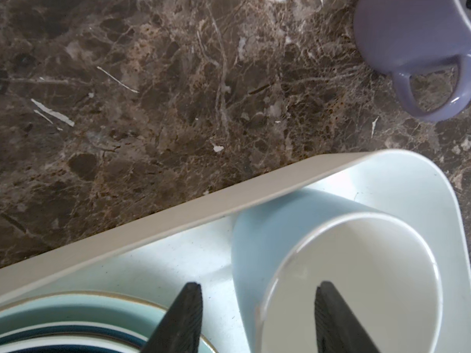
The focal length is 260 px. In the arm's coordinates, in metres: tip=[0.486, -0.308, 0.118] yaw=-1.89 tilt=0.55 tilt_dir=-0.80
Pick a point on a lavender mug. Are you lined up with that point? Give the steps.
Lavender mug: pixel (417, 30)
Spot straight below the gripper: (218, 227)
Gap right in the picture ~ 0.115 m
Gap up in the picture ~ 0.122 m
Picture right, in the arm's axes = (cos(yaw), sin(yaw)) = (cos(-1.89), sin(-1.89)) = (-0.314, -0.949)
Picture up, in the arm's axes = (-sin(yaw), cos(yaw)) = (0.949, -0.314)
Move = gap right * picture right + gap up * picture up = 0.115 * (-0.314, -0.949) + 0.122 * (0.949, -0.314) = (0.080, -0.147) m
Goal = tip + move = (0.486, -0.308) + (0.080, -0.147) = (0.566, -0.455) m
Distance to move = sqrt(0.080**2 + (-0.147)**2) = 0.167 m
Lined up (within 0.02 m)? 0.167 >= 0.02, so no
